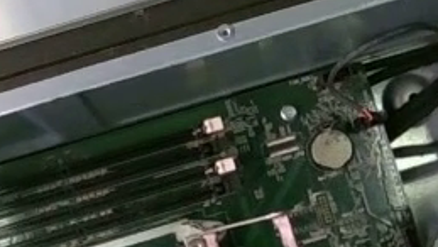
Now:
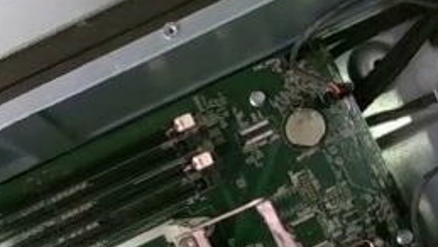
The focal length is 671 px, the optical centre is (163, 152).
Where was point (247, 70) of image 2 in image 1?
[283, 83]
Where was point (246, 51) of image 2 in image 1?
[285, 64]
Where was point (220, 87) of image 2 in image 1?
[253, 95]
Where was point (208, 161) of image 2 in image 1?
[231, 167]
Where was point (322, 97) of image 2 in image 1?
[352, 121]
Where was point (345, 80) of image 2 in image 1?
[379, 108]
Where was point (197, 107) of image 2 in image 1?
[227, 112]
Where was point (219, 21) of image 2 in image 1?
[274, 30]
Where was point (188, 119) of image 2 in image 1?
[218, 122]
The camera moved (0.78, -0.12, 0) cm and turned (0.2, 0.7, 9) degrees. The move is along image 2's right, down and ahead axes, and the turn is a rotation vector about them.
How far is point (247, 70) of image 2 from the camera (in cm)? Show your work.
Match in image 1: (283, 83)
Lens distortion: small
With the camera's turn undone = (283, 83) rotated by (-0.2, -0.7, -9) degrees = (262, 68)
Parallax in x = 262 - 247 = 15 px
Pixels from centre = 262 - 163 = 99 px
Depth = (focal length * move right - pixels from centre * move ahead) / parallax = (671 * 0.78 - 99 * 0) / 15 = (523.38 - 0) / 15 = 523.38 / 15 = 34.9 cm
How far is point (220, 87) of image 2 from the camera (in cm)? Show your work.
Match in image 1: (253, 95)
Lens distortion: small
With the camera's turn undone = (253, 95) rotated by (-0.2, -0.7, -9) degrees = (235, 85)
Parallax in x = 235 - 220 = 15 px
Pixels from centre = 235 - 163 = 72 px
Depth = (focal length * move right - pixels from centre * move ahead) / parallax = (671 * 0.78 - 72 * 0) / 15 = (523.38 - 0) / 15 = 523.38 / 15 = 34.9 cm
